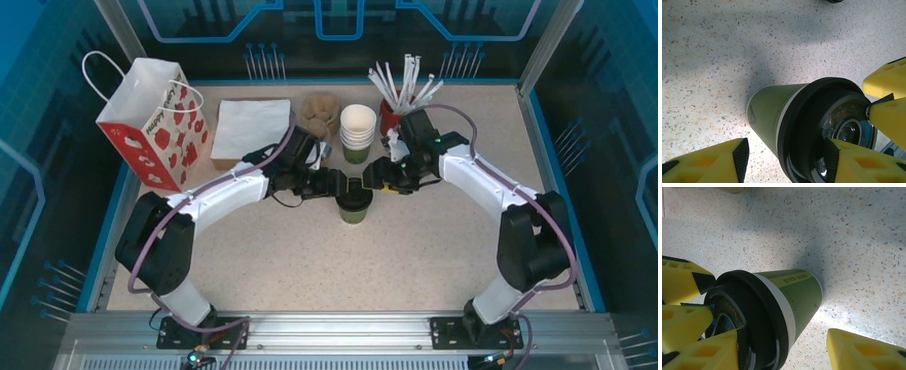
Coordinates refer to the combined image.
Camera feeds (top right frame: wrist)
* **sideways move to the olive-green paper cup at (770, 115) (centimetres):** left 1.2
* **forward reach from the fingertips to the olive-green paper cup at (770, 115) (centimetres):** 2.6
